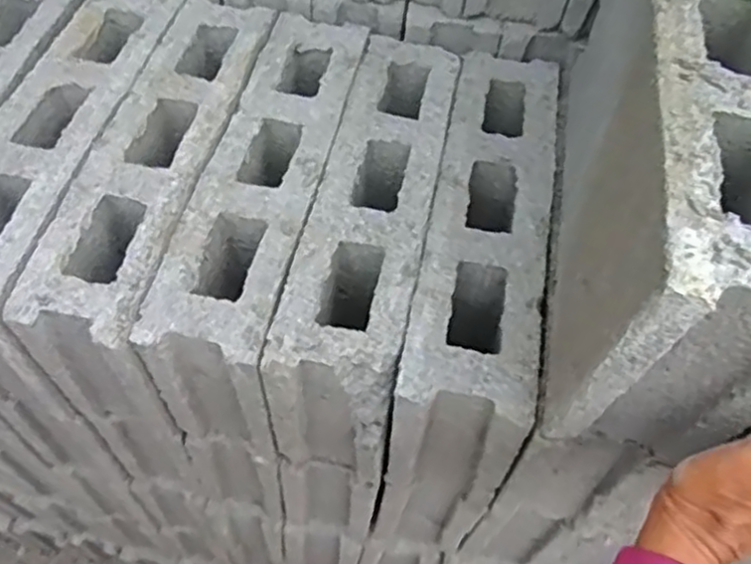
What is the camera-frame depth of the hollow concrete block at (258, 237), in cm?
68.3
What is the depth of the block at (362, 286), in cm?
66.9
